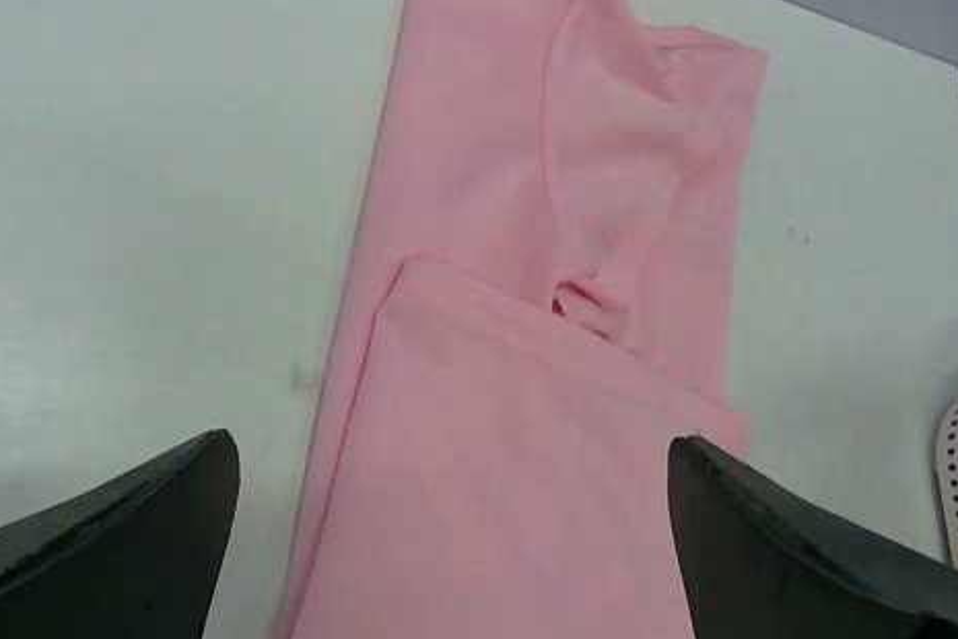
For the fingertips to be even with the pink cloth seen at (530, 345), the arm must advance seventeen centimetres.
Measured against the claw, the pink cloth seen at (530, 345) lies right.
